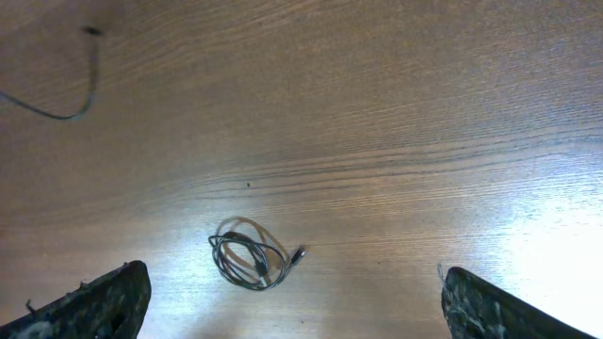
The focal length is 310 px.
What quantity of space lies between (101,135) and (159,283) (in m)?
0.235

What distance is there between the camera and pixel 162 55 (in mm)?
342

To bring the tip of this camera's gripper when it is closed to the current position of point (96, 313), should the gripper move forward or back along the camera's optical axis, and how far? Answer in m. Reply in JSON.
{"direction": "back", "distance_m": 0.024}

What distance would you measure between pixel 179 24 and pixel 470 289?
1.155 ft

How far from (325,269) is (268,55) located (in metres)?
0.252

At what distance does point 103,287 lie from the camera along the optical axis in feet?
0.242

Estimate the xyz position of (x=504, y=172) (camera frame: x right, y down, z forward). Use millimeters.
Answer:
(187, 4, 277)

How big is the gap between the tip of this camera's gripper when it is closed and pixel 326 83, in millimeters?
237

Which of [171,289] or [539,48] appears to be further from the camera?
[171,289]

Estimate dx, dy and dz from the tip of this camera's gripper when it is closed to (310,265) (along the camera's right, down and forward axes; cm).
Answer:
(1.4, 8.3, 27.8)

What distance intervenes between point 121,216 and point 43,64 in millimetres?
224

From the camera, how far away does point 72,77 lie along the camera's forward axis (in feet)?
1.279

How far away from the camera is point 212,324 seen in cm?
46.1

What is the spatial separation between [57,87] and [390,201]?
17.59 inches

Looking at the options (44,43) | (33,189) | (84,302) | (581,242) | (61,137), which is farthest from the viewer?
(33,189)

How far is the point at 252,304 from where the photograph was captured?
1.387 ft

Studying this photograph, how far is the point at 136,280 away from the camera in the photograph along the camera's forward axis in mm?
88

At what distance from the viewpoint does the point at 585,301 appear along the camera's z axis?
0.292m

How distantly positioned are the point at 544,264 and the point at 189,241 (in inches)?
16.01

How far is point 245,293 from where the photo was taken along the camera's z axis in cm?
42.0

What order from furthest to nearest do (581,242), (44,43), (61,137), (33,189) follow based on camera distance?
(33,189) → (61,137) → (44,43) → (581,242)

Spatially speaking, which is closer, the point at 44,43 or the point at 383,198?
the point at 383,198

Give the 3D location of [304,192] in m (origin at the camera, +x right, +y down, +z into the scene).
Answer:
(0.007, 0.027, 0.343)

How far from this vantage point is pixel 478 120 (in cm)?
27.0

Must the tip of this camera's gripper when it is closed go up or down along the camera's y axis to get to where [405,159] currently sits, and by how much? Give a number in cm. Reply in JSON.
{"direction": "up", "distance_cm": 4.4}

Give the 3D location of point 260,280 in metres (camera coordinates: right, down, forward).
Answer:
(-0.051, 0.148, 0.404)

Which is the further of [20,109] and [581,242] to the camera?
[20,109]
